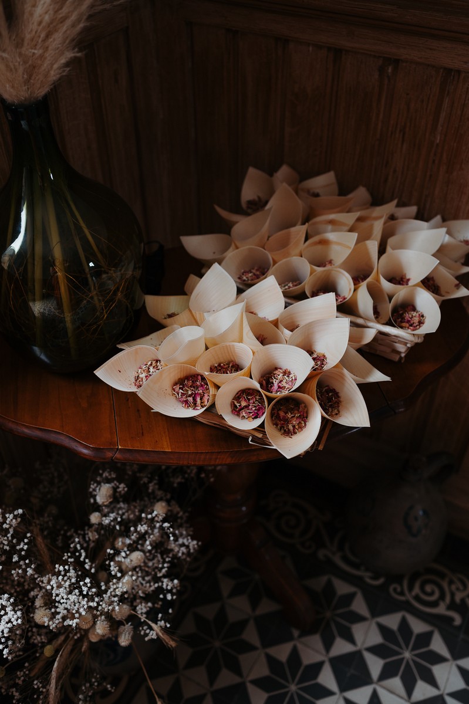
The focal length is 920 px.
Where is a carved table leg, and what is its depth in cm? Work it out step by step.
Position in the image: (252, 538)
Edges: (215, 471), (306, 629)
Span in the image = √((306 - 215)² + (629 - 471)²) = 182 px
True span ≈ 42.1 cm
Distance = focal length · true span / span in the image = 920 · 42.1 / 182 = 212.8 cm
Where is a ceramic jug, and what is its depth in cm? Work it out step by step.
Position in the image: (400, 515)
Edges: (367, 567), (441, 452)
Span in the image = √((441 - 367)² + (567 - 452)²) = 137 px
True span ≈ 31.9 cm
Distance = focal length · true span / span in the image = 920 · 31.9 / 137 = 214.2 cm
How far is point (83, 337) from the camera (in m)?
1.642
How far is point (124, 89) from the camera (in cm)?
196.4
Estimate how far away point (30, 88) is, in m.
1.498
